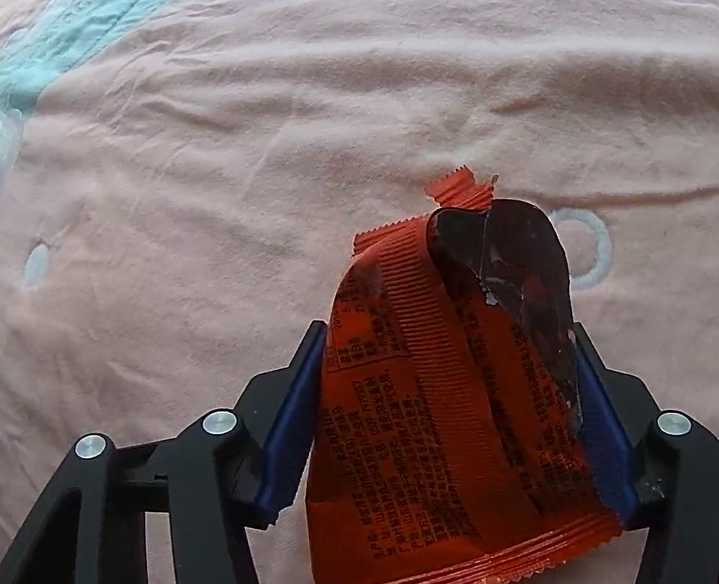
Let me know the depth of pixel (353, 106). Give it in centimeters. 16.6cm
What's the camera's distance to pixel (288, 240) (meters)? 0.154m
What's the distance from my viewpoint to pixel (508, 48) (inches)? 6.3in
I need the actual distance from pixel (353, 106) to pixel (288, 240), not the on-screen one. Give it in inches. 2.3in
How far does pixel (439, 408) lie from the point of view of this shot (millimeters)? 95mm
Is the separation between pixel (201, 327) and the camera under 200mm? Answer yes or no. yes
